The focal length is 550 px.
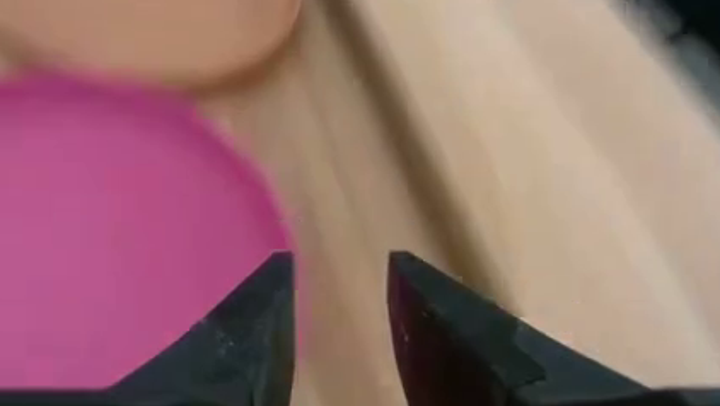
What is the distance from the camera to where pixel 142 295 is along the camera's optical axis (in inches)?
8.92

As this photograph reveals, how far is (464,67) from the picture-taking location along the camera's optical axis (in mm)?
312

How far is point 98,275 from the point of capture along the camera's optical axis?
0.732ft

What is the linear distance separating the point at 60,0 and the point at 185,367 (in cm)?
29.4

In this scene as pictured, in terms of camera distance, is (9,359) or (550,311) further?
(550,311)

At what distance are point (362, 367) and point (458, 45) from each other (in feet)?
0.613

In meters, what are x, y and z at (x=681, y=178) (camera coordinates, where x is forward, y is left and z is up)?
(0.337, -0.183, 0.015)

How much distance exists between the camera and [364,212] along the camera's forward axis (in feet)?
0.960

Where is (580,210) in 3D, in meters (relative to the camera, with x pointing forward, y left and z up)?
(0.292, -0.110, -0.003)

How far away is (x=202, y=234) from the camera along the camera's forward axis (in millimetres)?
249

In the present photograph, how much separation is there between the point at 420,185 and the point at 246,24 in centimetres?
14.0

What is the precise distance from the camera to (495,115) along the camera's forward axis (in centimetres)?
30.3

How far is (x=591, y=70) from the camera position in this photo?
35.6 cm

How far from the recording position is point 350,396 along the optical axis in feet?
0.802

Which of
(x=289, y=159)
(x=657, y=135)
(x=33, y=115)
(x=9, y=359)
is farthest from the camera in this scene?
(x=657, y=135)

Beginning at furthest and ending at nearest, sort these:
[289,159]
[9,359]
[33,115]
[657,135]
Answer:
[657,135], [289,159], [33,115], [9,359]

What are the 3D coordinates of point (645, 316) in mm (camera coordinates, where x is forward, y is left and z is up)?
(274, -132, -52)

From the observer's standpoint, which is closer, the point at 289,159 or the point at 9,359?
the point at 9,359

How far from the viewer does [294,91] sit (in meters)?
0.313

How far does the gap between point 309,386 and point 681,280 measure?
0.194 metres

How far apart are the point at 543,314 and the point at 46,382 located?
0.673 ft

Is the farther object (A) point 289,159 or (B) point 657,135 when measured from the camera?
(B) point 657,135

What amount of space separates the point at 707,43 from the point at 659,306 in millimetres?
2271
